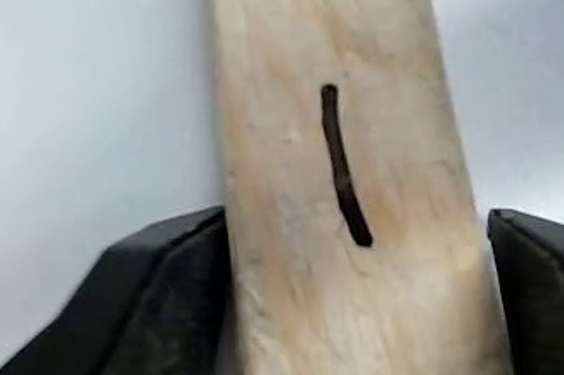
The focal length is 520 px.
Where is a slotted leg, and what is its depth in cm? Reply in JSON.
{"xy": [334, 149], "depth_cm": 8.7}
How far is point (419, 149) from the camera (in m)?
0.09
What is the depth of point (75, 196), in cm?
10.0
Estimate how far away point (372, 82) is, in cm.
9.1
